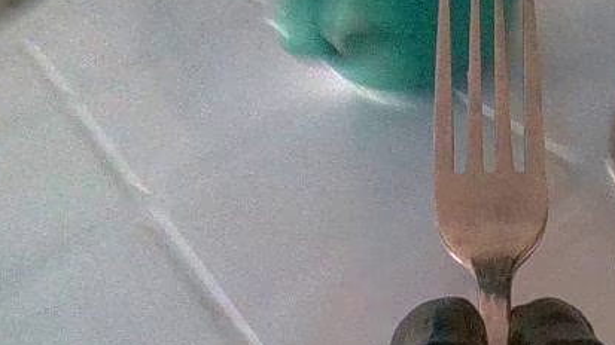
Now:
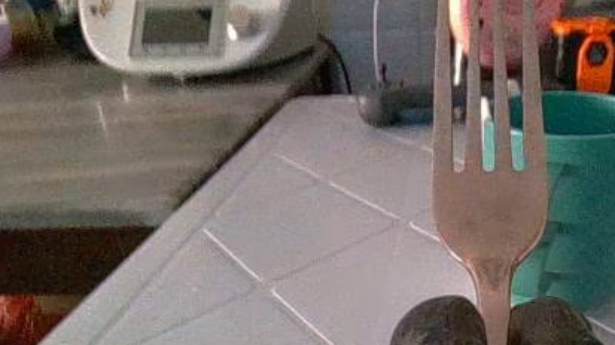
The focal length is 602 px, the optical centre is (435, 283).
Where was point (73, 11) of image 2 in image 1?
out of view
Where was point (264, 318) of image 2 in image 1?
[13, 136]
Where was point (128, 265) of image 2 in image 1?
out of view
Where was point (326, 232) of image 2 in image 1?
[138, 15]
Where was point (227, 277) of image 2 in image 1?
out of view
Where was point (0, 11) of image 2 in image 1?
out of view
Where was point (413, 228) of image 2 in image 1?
out of view
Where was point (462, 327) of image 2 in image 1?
on the gripper
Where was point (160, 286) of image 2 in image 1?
out of view
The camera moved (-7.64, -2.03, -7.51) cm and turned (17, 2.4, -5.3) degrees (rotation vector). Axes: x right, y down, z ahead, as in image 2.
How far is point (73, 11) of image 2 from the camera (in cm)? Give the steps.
In image 1: out of view, so can't triangulate
Depth by eye ≈ 94.5 cm
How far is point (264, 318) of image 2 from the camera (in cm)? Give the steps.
In image 1: (13, 136)
Lens distortion: small
Without the rotation = (13, 136) rotated by (-17, -2.4, 5.3) degrees = (-2, 277)
Disparity in x = -2 − 264 = -266 px
Pixels from centre = -2 − 435 = -437 px
Depth = (focal length × move right − pixels from centre × move ahead) / disparity = (602 × (-7.64) − (-437) × (-7.51)) / (-266) = (-4599.28 − 3281.87) / (-266) = -7881.15 / (-266) = 29.6 cm
